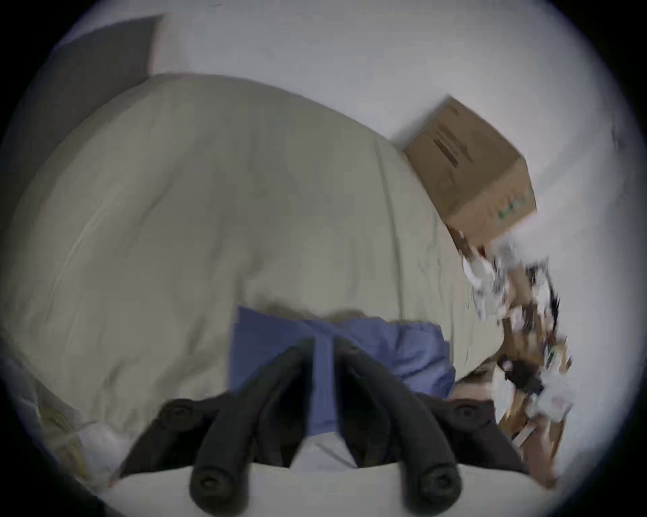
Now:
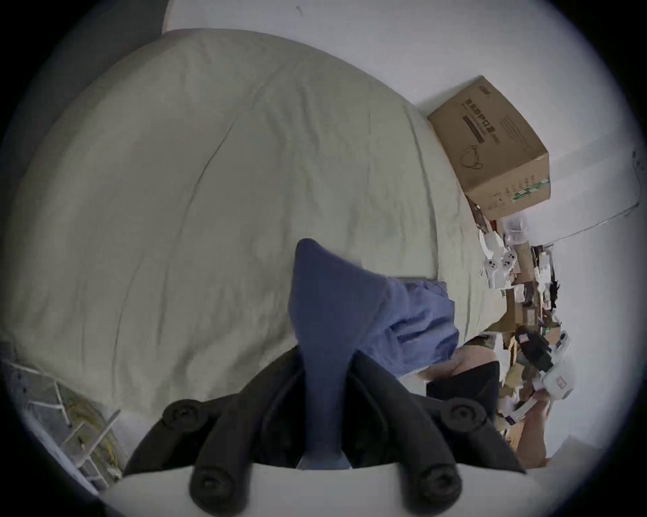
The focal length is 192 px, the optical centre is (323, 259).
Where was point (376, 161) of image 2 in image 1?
[327, 198]
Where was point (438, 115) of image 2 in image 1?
[413, 146]
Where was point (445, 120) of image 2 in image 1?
[419, 149]
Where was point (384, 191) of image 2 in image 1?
[332, 228]
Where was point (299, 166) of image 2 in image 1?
[234, 209]
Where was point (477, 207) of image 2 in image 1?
[460, 234]
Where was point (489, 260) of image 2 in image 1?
[477, 288]
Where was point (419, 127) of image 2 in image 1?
[388, 158]
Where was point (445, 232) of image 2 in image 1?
[416, 265]
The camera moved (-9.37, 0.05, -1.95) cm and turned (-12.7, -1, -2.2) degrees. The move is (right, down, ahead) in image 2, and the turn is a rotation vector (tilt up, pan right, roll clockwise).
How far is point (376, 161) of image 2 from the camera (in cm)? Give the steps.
Same point in image 1: (327, 198)
Lens distortion: too large to triangulate
Depth by eye ≈ 37.5 cm
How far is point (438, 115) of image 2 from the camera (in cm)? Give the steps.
Same point in image 1: (413, 146)
Lens distortion: too large to triangulate
Depth by eye ≈ 79.9 cm
